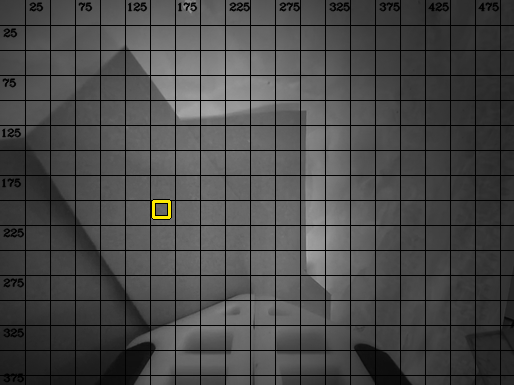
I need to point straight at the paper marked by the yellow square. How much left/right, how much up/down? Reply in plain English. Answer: Translate 0.02 metres to the left and 0.04 metres up.
